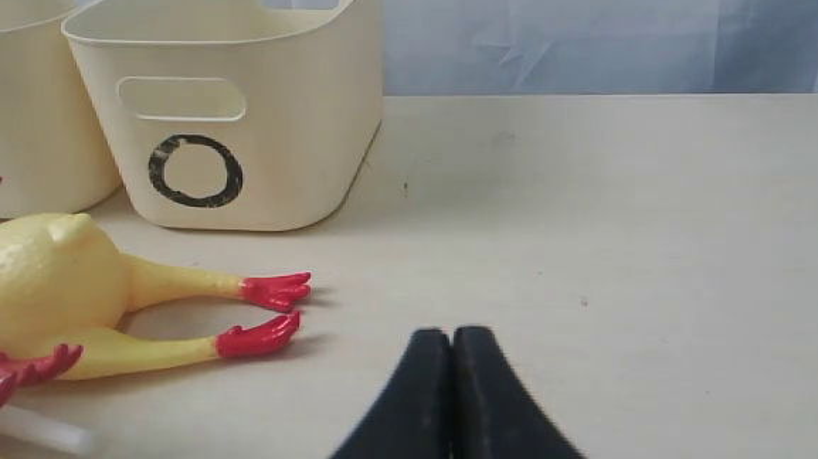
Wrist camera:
Query: sideways offset the chicken @ column 57, row 271 vs gripper
(in cm) Positive means left.
Result: 19.7
Query: what is distance of the chicken @ column 57, row 271 to the camera
(in cm)
Result: 35.9
